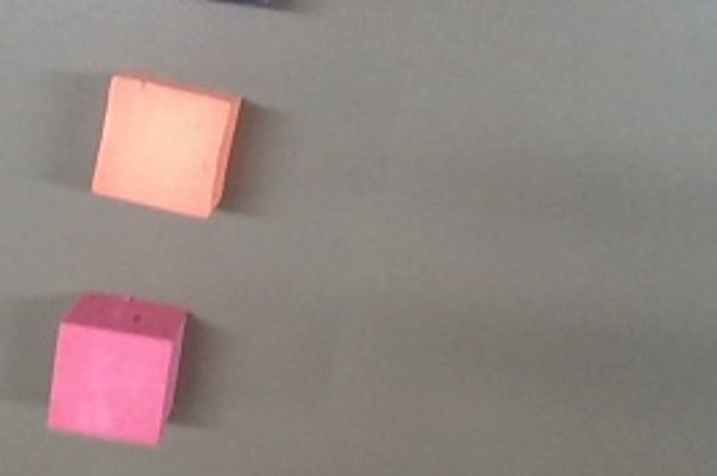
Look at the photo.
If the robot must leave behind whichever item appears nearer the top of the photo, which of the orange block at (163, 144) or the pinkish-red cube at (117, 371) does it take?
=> The pinkish-red cube
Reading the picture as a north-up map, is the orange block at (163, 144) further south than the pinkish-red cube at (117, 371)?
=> No
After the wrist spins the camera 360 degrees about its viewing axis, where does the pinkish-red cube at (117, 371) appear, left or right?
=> Left
